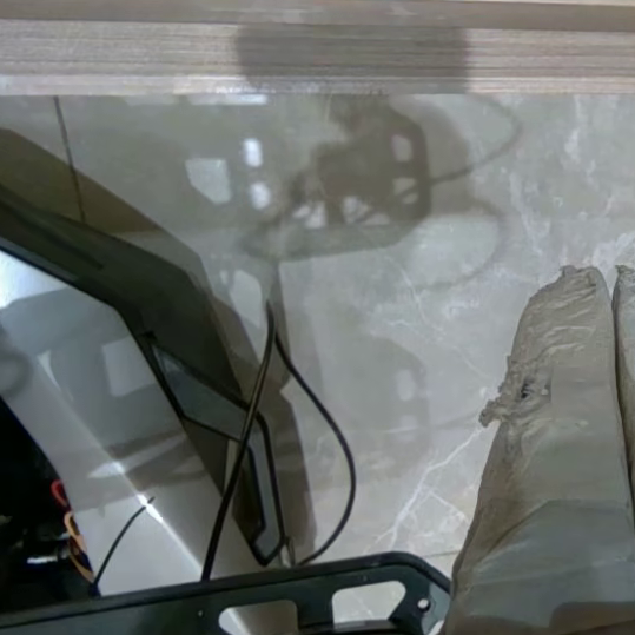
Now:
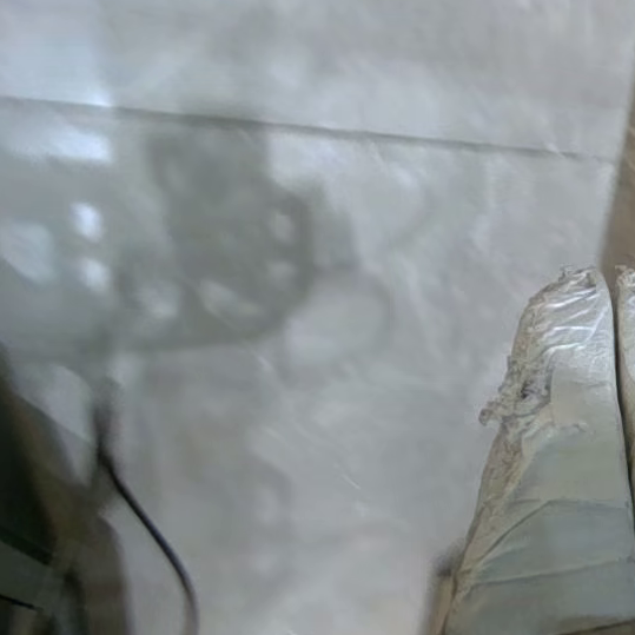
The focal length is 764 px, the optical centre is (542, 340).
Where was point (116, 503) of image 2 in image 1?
[289, 381]
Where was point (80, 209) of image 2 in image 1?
[247, 143]
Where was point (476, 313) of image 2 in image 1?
[572, 216]
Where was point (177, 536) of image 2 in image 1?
[337, 409]
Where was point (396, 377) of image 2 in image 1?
[505, 274]
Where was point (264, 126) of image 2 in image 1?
hidden
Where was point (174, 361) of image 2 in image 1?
[326, 264]
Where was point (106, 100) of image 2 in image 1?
hidden
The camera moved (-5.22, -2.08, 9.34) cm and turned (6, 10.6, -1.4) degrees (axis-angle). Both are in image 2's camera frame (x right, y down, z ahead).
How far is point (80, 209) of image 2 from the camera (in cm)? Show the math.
Match in image 1: (247, 143)
Lens distortion: small
Corrected for the turn = (247, 143) rotated by (-6, -10.6, 1.4) degrees = (84, 203)
Shift in y = 203 - 209 = -6 px, too small to triangulate
Depth by eye ≈ 50.7 cm
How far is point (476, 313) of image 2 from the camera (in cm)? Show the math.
Match in image 1: (572, 216)
Lens distortion: small
Corrected for the turn = (572, 216) rotated by (-6, -10.6, 1.4) degrees = (432, 295)
Shift in x = 432 - 476 = -44 px
Pixels from centre = 432 - 542 = -110 px
Depth = (focal length * move right - pixels from centre * move ahead) / shift = (764 * (-5.22) - (-110) * 9.34) / (-44) = (-3988.08 - (-1027.4)) / (-44) = -2960.68 / (-44) = 67.3 cm
